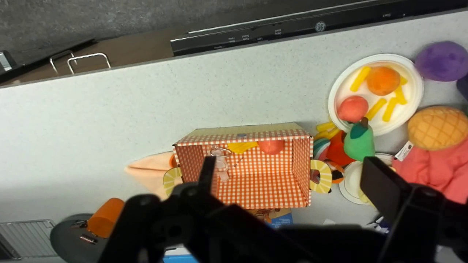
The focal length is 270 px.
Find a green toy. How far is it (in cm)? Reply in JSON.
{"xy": [358, 144], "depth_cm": 52.0}
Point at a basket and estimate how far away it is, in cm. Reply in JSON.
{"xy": [268, 184], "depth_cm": 62.4}
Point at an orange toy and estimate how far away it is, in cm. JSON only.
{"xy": [382, 81], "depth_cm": 48.4}
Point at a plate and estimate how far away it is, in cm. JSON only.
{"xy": [411, 98], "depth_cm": 53.2}
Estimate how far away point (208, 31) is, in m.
0.62
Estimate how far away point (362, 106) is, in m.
0.51
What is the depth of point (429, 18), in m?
0.47
